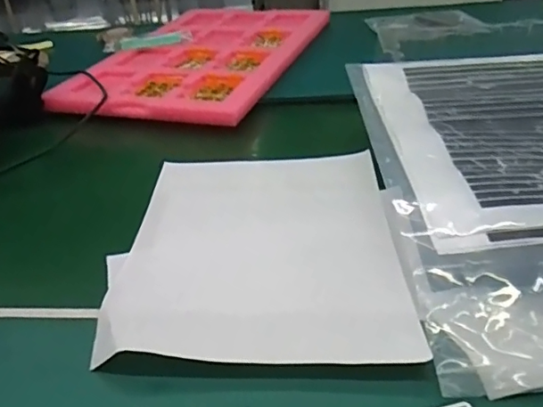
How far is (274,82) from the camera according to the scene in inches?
29.32

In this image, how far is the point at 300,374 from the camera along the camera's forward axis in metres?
0.342

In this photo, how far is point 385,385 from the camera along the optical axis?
1.096ft

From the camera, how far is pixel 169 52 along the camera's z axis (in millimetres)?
876

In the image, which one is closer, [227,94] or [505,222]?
[505,222]

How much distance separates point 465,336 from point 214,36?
72.7cm

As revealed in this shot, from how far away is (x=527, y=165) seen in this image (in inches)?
17.52

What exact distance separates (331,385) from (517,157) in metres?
0.251

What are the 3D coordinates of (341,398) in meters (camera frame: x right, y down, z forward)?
(0.042, 0.118, 0.332)

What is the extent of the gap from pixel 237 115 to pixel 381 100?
0.603 ft

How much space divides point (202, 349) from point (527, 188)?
265mm

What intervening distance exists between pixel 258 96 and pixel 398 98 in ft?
0.721

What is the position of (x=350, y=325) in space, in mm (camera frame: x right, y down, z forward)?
(54, 84, 376)

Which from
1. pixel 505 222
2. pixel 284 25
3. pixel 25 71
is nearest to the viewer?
pixel 505 222

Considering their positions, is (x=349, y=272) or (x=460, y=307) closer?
(x=460, y=307)

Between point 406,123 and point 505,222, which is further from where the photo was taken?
point 406,123

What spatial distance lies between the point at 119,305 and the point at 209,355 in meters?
0.086

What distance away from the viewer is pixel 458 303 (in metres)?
0.353

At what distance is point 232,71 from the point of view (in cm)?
77.6

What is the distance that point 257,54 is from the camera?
2.807 feet

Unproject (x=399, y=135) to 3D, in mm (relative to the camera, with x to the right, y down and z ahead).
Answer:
(111, -59, 483)

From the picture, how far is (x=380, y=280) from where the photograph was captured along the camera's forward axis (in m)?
0.408

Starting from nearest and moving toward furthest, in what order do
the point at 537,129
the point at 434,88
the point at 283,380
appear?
the point at 283,380
the point at 537,129
the point at 434,88
